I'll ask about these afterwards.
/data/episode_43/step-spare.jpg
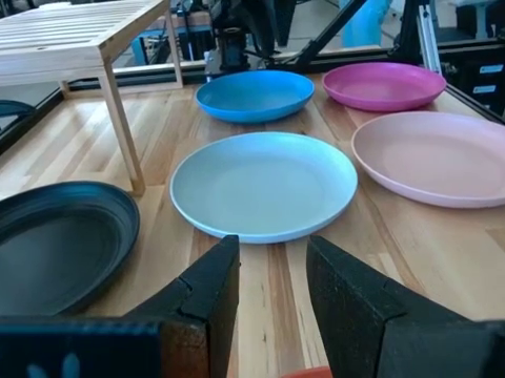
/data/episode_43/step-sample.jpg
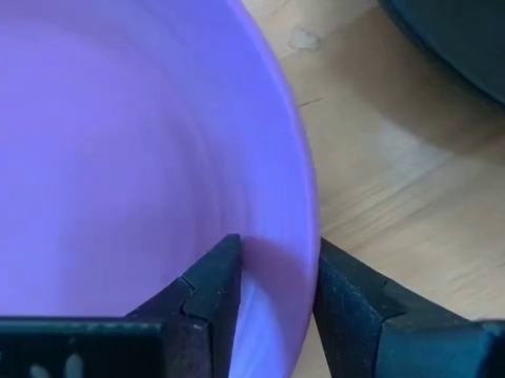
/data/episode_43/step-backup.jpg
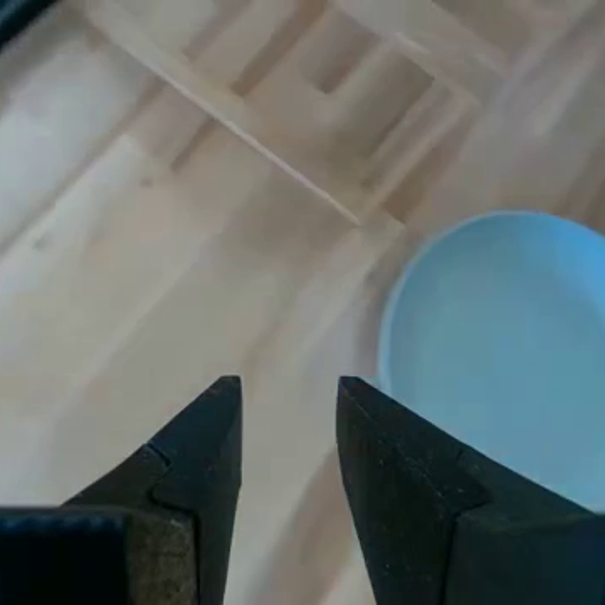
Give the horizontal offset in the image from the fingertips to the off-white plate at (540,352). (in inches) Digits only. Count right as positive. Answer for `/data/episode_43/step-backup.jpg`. 7.0
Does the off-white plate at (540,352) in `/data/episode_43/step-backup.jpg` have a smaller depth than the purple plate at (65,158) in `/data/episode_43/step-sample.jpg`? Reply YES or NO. NO
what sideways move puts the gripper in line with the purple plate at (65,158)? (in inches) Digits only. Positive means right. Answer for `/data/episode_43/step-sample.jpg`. -2.7
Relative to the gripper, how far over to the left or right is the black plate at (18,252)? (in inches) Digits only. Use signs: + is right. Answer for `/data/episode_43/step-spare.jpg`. -9.1
